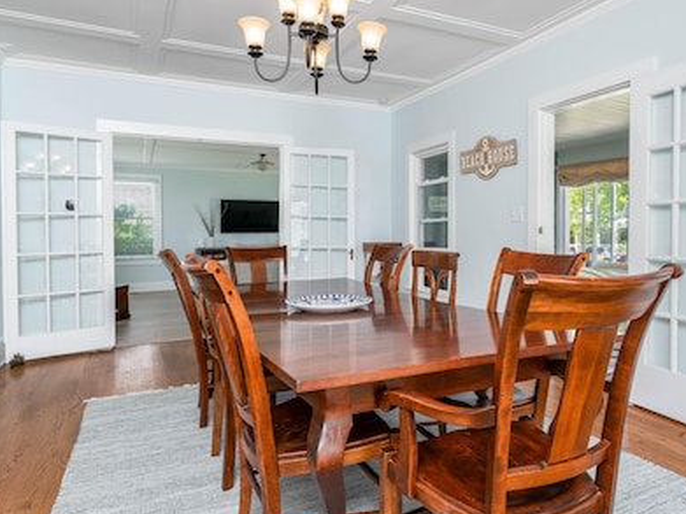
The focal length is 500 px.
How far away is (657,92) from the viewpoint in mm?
2716

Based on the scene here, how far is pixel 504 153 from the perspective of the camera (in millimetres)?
3947

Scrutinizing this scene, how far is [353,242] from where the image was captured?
5537 mm

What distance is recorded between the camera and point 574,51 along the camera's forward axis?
3303mm

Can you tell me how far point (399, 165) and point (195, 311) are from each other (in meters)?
3.64

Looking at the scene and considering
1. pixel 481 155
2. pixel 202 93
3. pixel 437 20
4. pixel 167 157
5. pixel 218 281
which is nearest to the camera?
pixel 218 281

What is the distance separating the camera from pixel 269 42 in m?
3.89

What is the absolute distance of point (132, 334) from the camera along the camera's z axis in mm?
5590

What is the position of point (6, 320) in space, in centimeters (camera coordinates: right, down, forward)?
(-269, 51, 431)

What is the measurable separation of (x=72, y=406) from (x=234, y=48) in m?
2.78

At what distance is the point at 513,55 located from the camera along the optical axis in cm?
384

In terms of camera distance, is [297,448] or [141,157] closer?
[297,448]

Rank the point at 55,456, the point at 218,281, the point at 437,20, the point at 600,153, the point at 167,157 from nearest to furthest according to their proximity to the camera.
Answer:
the point at 218,281 < the point at 55,456 < the point at 437,20 < the point at 600,153 < the point at 167,157

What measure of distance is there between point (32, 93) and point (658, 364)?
16.9 feet

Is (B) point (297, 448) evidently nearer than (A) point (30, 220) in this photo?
Yes

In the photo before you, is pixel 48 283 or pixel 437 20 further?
pixel 48 283

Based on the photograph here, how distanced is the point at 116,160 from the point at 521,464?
9.06 m

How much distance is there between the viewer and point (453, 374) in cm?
138

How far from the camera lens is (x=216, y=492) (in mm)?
2057

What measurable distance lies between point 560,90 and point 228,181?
7.66m

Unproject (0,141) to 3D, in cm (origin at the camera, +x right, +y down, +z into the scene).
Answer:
(-271, -93, 430)

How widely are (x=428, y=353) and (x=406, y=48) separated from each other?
128 inches

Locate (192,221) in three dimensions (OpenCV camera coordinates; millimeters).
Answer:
(-2807, -660, 9821)
